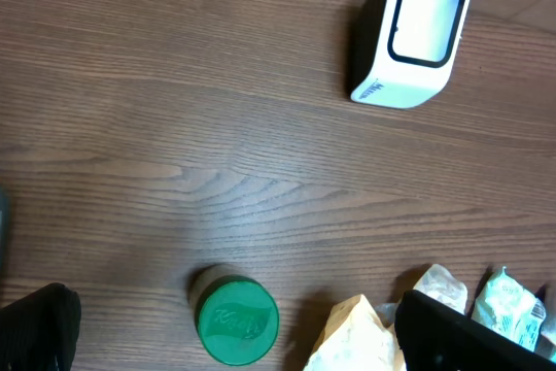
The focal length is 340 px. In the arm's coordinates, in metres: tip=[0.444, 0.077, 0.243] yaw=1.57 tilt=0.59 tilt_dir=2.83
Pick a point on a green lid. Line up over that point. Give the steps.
Green lid: pixel (238, 314)
Spot straight below the gripper: (182, 243)
Error right in the image ≈ 0.039 m
Error up in the image ≈ -0.049 m
Image right, in the arm's axes = (cos(yaw), sin(yaw)) = (cos(1.57), sin(1.57)) = (0.001, 1.000)
Image up, in the arm's axes = (-sin(yaw), cos(yaw)) = (-1.000, 0.001)
Move = error right × image right + error up × image up = 0.039 × (0.001, 1.000) + (-0.049) × (-1.000, 0.001) = (0.049, 0.039) m
Goal = tip + move = (0.444, 0.077) + (0.049, 0.039) = (0.493, 0.116) m
Distance to move = √(0.049² + 0.039²) = 0.063 m
Lined up to begin with (within 0.02 m)? 0.063 ≥ 0.02, so no
